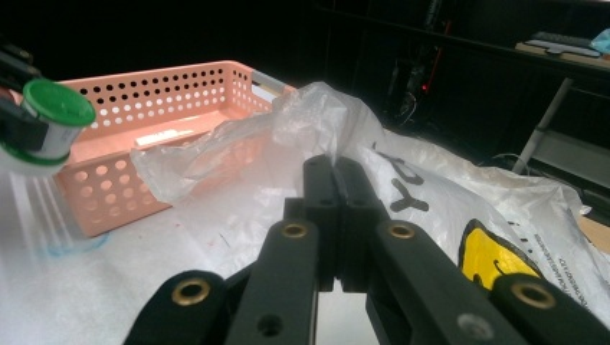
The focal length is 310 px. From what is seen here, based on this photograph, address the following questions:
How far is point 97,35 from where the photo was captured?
0.836 meters

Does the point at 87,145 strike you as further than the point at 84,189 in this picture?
Yes

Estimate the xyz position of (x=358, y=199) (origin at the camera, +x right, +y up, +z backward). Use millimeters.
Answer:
(15, -7, -84)

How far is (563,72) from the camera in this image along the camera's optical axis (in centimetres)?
81.8

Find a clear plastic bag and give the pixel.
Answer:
(432,194)

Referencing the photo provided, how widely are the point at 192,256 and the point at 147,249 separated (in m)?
0.042

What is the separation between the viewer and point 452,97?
1805 millimetres

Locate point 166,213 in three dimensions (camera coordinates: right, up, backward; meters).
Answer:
(-0.142, -0.042, -0.320)

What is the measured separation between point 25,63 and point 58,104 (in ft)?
0.200

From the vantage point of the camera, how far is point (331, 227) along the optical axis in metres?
0.082

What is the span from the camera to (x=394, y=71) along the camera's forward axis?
175.1cm

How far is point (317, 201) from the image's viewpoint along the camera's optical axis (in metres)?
0.084

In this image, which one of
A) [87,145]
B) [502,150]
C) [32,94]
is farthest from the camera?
[502,150]

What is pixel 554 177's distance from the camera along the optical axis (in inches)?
54.72

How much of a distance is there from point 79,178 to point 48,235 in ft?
0.271

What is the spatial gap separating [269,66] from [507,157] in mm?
1206

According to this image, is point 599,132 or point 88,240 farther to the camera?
point 599,132

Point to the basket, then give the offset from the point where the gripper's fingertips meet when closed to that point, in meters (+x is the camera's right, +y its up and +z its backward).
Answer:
(144,101), offset (-0.241, 0.110, -0.339)

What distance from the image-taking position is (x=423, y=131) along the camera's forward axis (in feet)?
6.370
